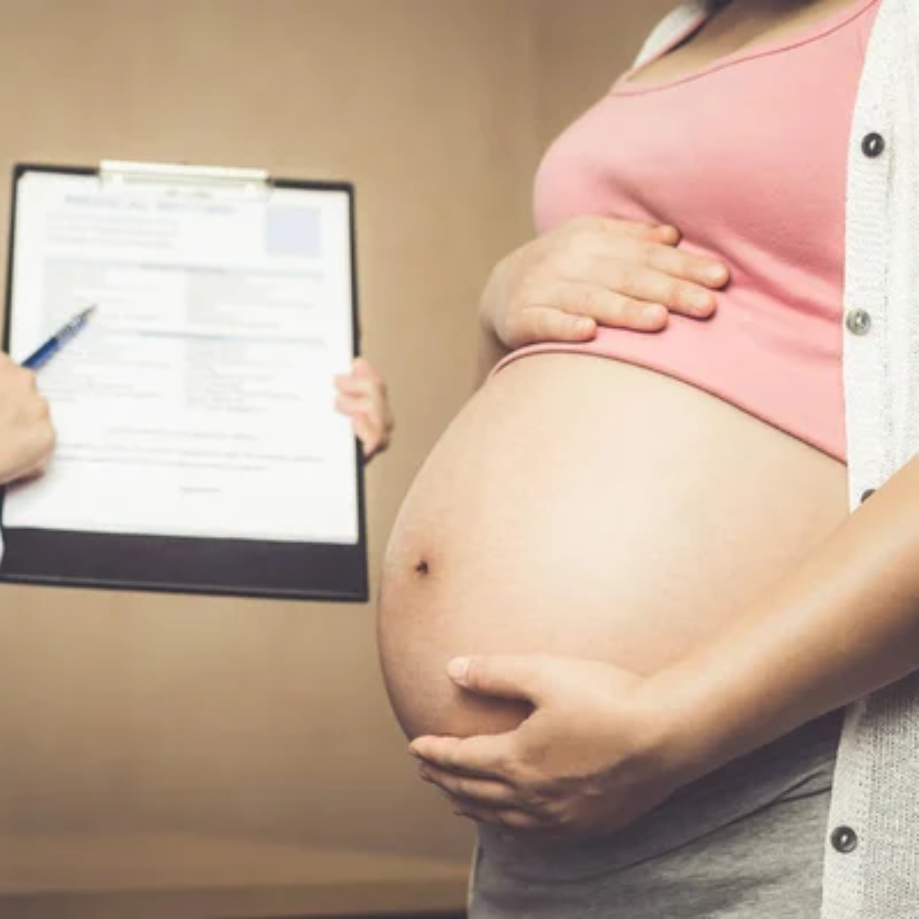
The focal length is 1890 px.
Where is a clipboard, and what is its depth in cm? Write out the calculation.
Position in the image: (171, 547)
Edges: (148, 166), (207, 593)
Span in the image = √((207 − 148)² + (593 − 166)²) = 431 px
Actual span ≈ 29.6 cm
Depth = focal length × actual span ÷ span in the image = 1890 × 29.6 ÷ 431 = 129.8 cm
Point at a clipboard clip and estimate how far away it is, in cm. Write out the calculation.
Position in the image: (187, 178)
Edges: (99, 171), (272, 184)
Span in the image = √((272 − 99)² + (184 − 171)²) = 173 px
Actual span ≈ 12.9 cm
Depth = focal length × actual span ÷ span in the image = 1890 × 12.9 ÷ 173 = 140.9 cm
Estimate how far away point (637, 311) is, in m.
1.100
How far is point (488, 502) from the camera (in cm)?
111.3
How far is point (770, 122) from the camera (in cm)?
106.5
